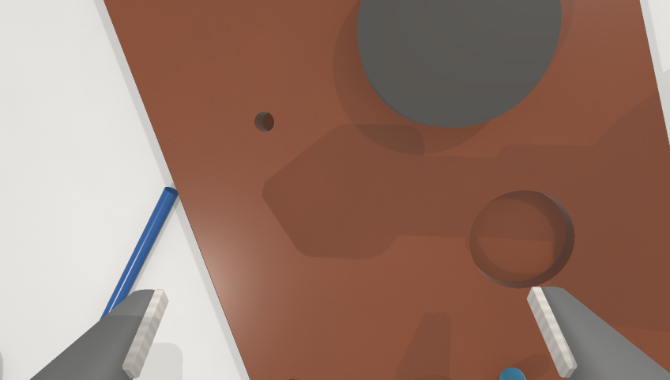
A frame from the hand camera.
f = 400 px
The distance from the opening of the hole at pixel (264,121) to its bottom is 10 millimeters.
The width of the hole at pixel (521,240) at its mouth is 31 millimeters.
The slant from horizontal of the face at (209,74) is 0°.
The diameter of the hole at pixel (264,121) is 6 millimeters.
